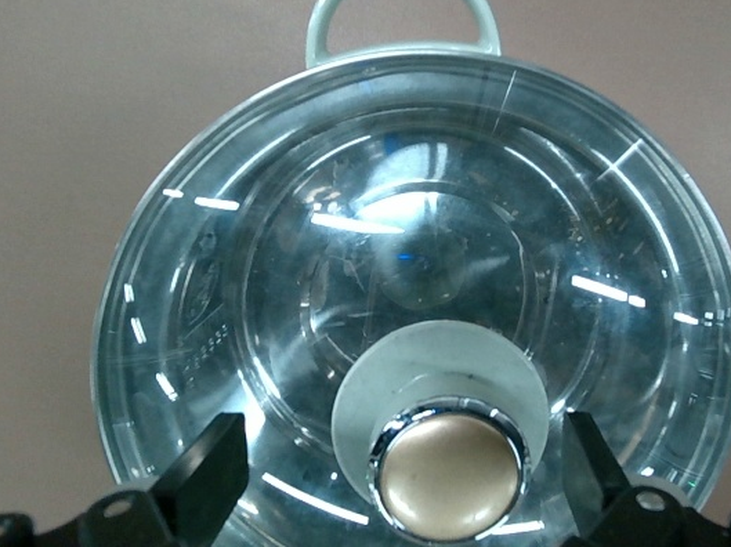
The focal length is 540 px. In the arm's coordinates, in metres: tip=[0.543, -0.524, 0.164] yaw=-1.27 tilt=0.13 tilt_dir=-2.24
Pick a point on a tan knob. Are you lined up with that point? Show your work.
Tan knob: pixel (449, 471)
Where the gripper would land: (405, 423)
Error right in the picture: about 0.011 m
Error up in the picture: about 0.004 m
Picture right, in the arm's axes = (cos(yaw), sin(yaw)) = (cos(-1.27), sin(-1.27)) = (0.296, -0.955)
Picture up, in the arm's axes = (-sin(yaw), cos(yaw)) = (0.955, 0.296)
Move = error right * picture right + error up * picture up = 0.011 * (0.296, -0.955) + 0.004 * (0.955, 0.296) = (0.007, -0.009) m
Goal = tip + move = (0.543, -0.524) + (0.007, -0.009) = (0.550, -0.533) m
Distance to move = sqrt(0.007^2 + (-0.009)^2) = 0.011 m
Lined up (within 0.02 m)? 0.011 < 0.02, so yes
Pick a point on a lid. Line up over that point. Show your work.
Lid: pixel (611, 276)
Where the gripper would land: (405, 423)
Error right in the picture: about 0.082 m
Error up in the picture: about 0.030 m
Picture right, in the arm's axes = (cos(yaw), sin(yaw)) = (cos(-1.27), sin(-1.27)) = (0.296, -0.955)
Picture up, in the arm's axes = (-sin(yaw), cos(yaw)) = (0.955, 0.296)
Move = error right * picture right + error up * picture up = 0.082 * (0.296, -0.955) + 0.030 * (0.955, 0.296) = (0.053, -0.069) m
Goal = tip + move = (0.543, -0.524) + (0.053, -0.069) = (0.596, -0.593) m
Distance to move = sqrt(0.053^2 + (-0.069)^2) = 0.087 m
Lined up to begin with (within 0.02 m)? 0.087 >= 0.02, so no
